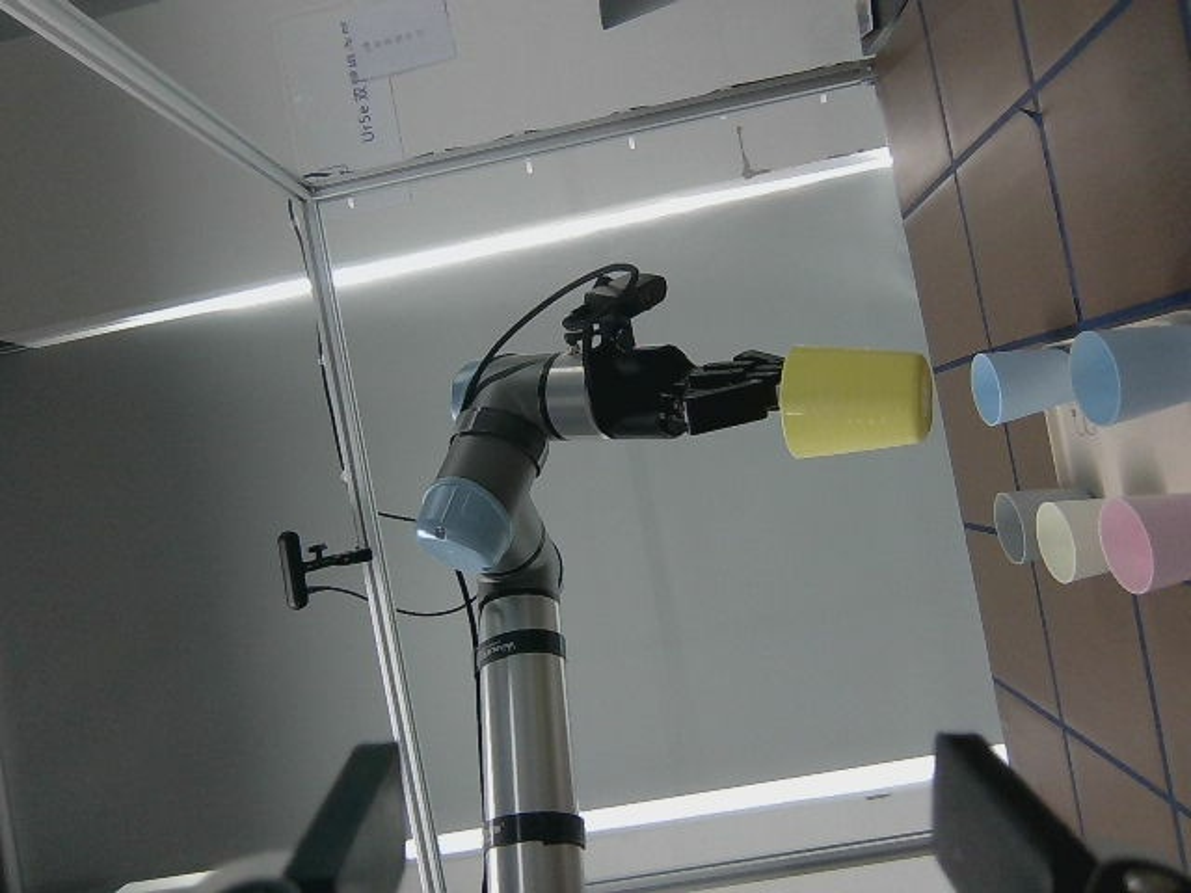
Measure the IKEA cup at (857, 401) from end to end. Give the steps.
True size ≈ 10.4 cm
Edges: (780, 401), (931, 401)
Size in the image = 931 - 780 = 151 px
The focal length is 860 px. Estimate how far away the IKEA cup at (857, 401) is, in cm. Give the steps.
Distance from the camera = focal length * true size / size in the image = 860 * 10.4 / 151 = 59.2 cm
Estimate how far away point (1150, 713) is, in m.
0.86
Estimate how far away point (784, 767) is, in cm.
231.3
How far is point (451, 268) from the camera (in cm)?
234.1
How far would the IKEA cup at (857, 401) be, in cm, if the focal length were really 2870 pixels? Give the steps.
Distance from the camera = focal length * true size / size in the image = 2870 * 10.4 / 151 = 197.7 cm
